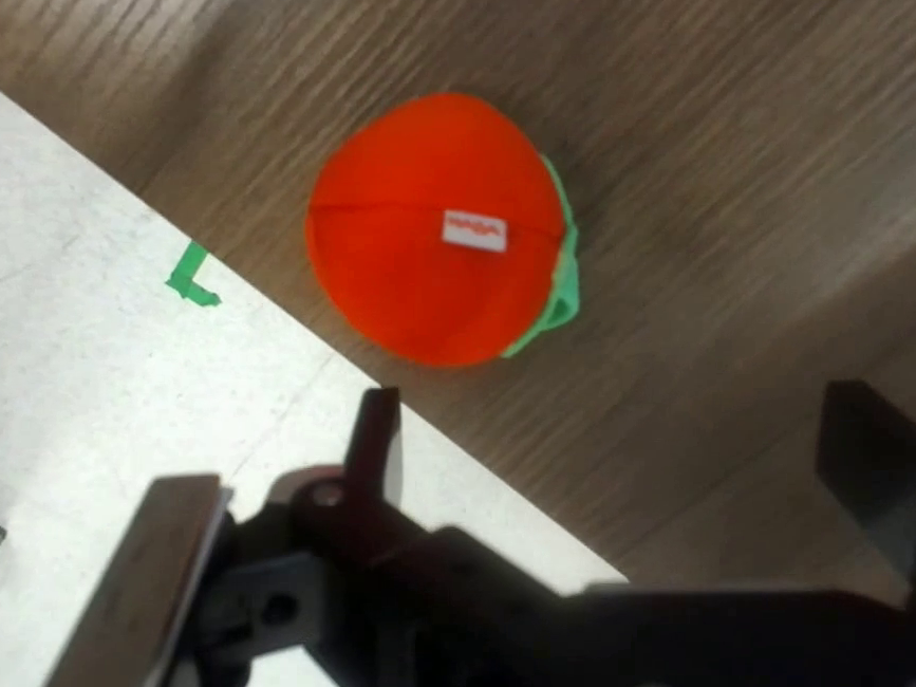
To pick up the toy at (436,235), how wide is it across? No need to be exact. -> 5 centimeters
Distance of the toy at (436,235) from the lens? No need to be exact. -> 13 centimeters
